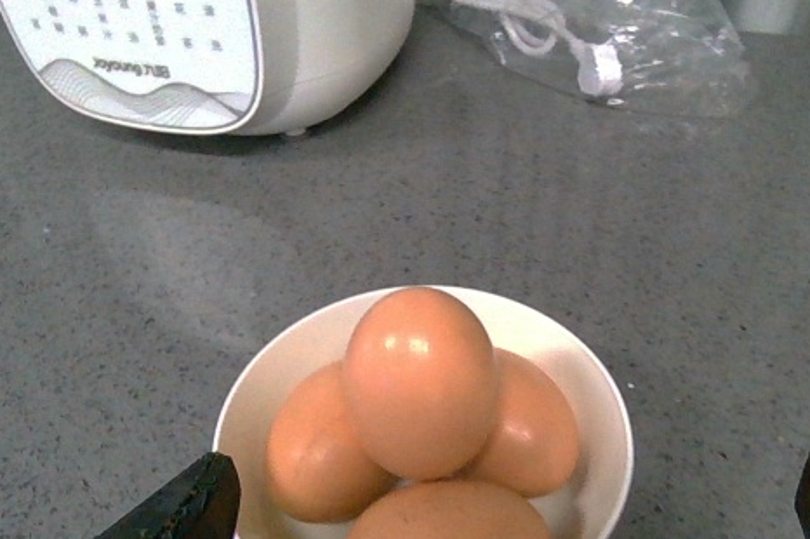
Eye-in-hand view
Question: Left/right offset of the bowl seen at (595, 412) with respect to the end effector? (Unit: cm)
Answer: 3.6 right

Question: Would the hand remain short of the bowl seen at (595, 412) following a 5 cm forward move along its axis? Yes or no?
Answer: Yes.

